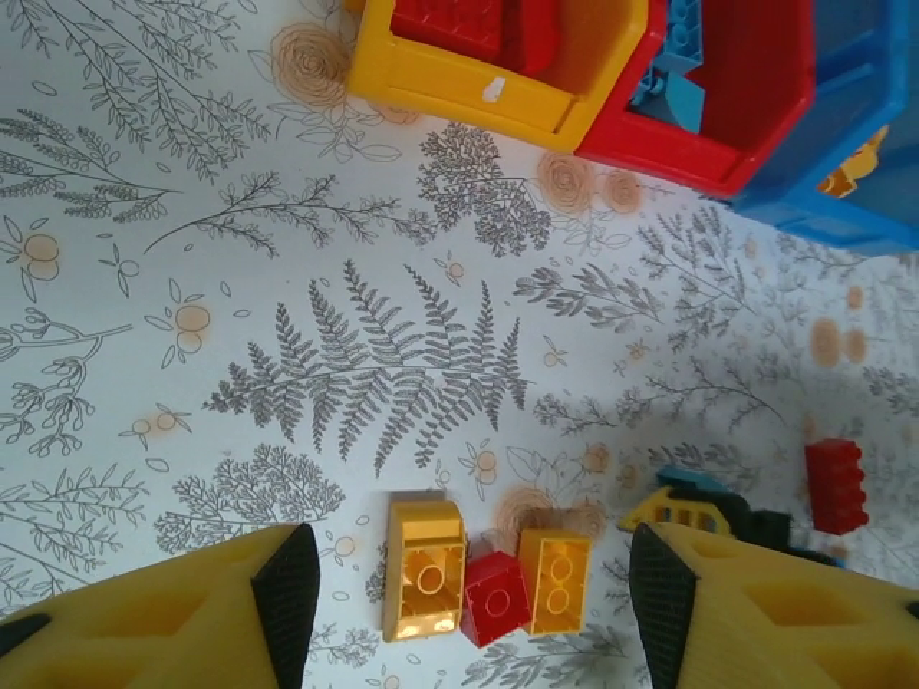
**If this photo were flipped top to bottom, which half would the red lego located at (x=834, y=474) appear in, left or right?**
Right.

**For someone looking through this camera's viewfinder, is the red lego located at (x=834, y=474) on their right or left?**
Right.

